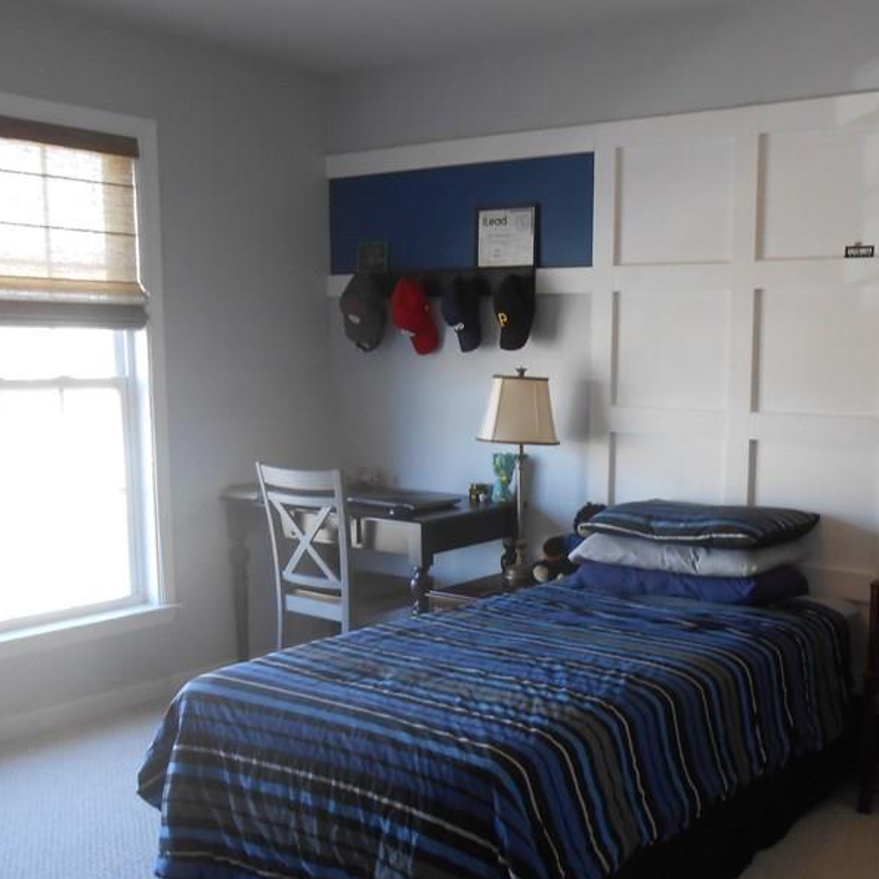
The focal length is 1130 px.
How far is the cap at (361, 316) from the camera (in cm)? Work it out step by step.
Opposite edges: (363, 271), (364, 352)
True size ≈ 33.2 cm
Apparent size = √((364 − 363)² + (352 − 271)²) = 81 px
Depth = focal length × true size ÷ apparent size = 1130 × 33.2 ÷ 81 = 463.2 cm
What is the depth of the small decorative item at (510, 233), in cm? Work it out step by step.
Opposite edges: (506, 206), (506, 269)
True size ≈ 23.0 cm
Apparent size = 269 − 206 = 63 px
Depth = focal length × true size ÷ apparent size = 1130 × 23.0 ÷ 63 = 412.5 cm
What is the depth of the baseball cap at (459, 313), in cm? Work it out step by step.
Opposite edges: (462, 274), (462, 352)
True size ≈ 30.0 cm
Apparent size = 352 − 274 = 78 px
Depth = focal length × true size ÷ apparent size = 1130 × 30.0 ÷ 78 = 434.6 cm
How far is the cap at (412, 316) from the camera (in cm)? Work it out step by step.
Opposite edges: (401, 277), (427, 355)
True size ≈ 32.4 cm
Apparent size = √((427 − 401)² + (355 − 277)²) = 82 px
Depth = focal length × true size ÷ apparent size = 1130 × 32.4 ÷ 82 = 446.5 cm
